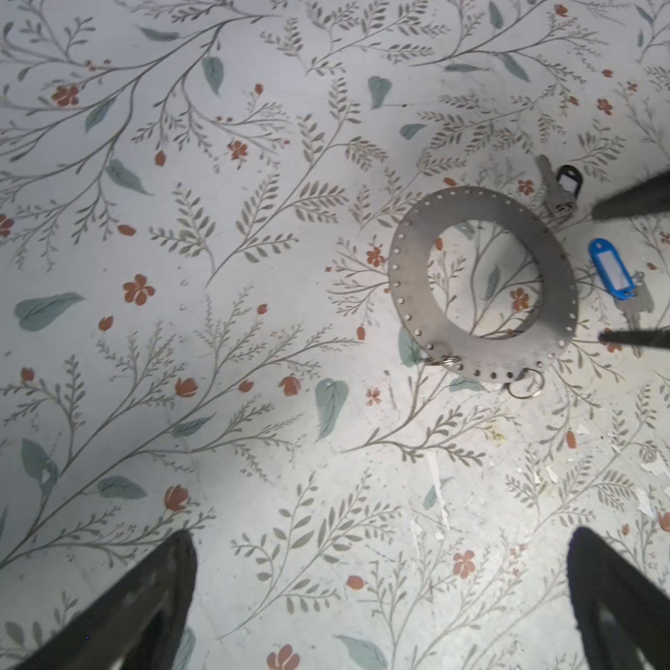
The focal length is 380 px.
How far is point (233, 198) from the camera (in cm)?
24.2
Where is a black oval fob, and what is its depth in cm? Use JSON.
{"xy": [568, 180], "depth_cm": 30.5}
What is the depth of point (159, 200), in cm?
23.2
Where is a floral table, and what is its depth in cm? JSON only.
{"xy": [134, 406], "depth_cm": 20.0}
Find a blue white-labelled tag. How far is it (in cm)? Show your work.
Pixel: (610, 269)
Endpoints: (594, 239), (627, 299)
Apparent size = sqrt((627 - 594)^2 + (299 - 239)^2) = 68 px
True size ≈ 4.9 cm
Distance from the camera = focal length * true size / apparent size = 380 * 4.9 / 68 = 27.4 cm
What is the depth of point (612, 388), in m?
0.26
